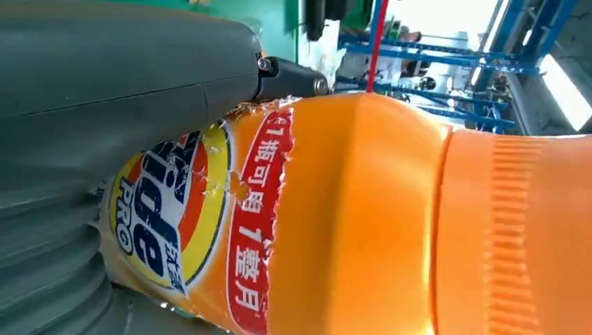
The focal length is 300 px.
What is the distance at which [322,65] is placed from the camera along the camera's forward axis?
1.070 m

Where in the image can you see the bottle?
[362, 222]
